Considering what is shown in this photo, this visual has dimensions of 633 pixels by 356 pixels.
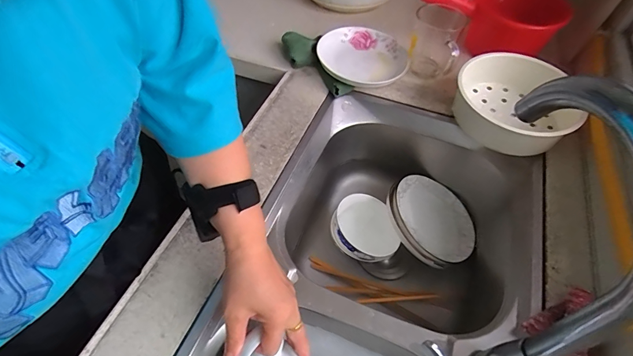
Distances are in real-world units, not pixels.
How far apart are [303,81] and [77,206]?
19.86 inches

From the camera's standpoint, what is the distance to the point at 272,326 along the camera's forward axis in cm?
34.3

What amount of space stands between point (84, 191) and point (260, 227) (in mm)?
174

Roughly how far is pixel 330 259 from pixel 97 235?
42.5cm

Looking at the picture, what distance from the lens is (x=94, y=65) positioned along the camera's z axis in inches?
8.59

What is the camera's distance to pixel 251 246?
1.157 feet

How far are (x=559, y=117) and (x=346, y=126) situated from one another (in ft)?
1.149

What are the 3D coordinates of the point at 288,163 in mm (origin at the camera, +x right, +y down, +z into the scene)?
(-44, -23, 552)

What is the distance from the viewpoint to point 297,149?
22.41 inches

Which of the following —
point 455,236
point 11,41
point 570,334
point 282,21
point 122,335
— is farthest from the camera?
point 282,21

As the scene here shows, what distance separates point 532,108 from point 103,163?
0.329m

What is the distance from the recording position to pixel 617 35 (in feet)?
2.009

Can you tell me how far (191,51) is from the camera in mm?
299

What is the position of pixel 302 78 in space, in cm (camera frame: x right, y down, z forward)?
(-2.7, -19.2, 67.9)

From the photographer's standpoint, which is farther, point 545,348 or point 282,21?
point 282,21

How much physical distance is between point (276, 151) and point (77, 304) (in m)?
0.322

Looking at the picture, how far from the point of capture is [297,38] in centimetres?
68.9

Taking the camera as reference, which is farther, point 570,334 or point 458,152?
point 458,152

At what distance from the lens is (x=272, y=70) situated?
0.687 metres

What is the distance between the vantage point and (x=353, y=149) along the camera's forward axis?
26.62 inches

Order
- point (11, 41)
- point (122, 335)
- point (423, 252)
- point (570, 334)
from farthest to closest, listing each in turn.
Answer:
1. point (423, 252)
2. point (122, 335)
3. point (570, 334)
4. point (11, 41)

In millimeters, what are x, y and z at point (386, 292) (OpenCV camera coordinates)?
(115, 189, 580)

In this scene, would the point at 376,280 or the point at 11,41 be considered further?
the point at 376,280
